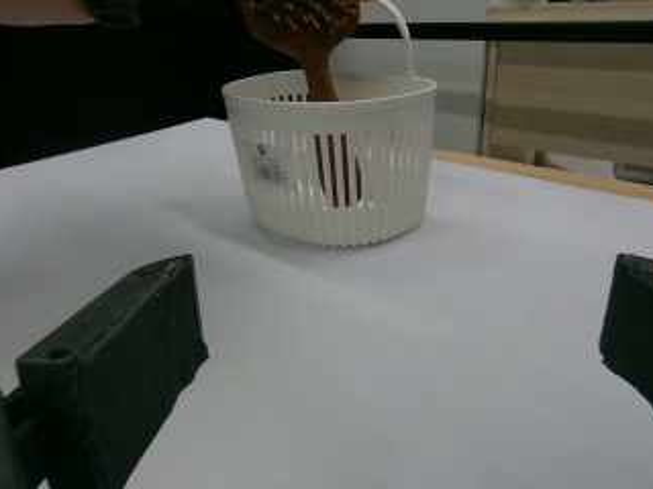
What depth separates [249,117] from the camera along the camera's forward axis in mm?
288

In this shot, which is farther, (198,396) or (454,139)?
(454,139)

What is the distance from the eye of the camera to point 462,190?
388 millimetres

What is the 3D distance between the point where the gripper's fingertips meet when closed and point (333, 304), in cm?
14.8

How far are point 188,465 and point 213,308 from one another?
0.334 ft

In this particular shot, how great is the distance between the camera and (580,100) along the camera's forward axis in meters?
1.243

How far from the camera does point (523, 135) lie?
140.1 centimetres

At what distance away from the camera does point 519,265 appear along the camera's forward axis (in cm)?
27.3

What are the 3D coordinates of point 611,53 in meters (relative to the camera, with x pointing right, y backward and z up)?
(0.773, -1.138, 0.519)

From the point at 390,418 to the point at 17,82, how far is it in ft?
2.926

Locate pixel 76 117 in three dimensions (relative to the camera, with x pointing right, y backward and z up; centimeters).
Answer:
(-47.0, -87.5, 24.1)

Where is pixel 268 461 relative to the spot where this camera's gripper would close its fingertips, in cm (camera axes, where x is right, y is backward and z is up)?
(-4.0, -5.9, -7.6)

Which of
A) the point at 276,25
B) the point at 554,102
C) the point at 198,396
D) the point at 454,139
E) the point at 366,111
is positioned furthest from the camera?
the point at 454,139

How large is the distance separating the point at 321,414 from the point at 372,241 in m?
0.146

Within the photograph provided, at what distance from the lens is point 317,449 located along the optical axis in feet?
0.568

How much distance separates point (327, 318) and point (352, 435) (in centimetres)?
7.6

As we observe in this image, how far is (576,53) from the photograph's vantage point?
1195 millimetres

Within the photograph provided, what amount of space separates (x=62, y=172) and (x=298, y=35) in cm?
35.0

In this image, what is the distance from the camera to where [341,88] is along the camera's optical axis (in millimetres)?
370

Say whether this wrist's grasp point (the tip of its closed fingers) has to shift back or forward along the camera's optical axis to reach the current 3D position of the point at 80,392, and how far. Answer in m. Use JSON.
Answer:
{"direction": "back", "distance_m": 0.049}

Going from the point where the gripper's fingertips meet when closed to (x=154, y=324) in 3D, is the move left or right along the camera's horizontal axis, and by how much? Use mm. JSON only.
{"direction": "left", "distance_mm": 47}

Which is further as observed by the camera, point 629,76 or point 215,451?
point 629,76

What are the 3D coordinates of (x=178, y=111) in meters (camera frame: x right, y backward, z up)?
(-0.342, -1.061, 0.311)

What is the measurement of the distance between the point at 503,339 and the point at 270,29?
0.242 m

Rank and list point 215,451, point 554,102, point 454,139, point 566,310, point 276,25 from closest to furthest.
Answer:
point 215,451 < point 566,310 < point 276,25 < point 554,102 < point 454,139

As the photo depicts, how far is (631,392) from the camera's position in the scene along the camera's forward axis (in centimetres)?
17.9

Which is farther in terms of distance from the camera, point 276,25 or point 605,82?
point 605,82
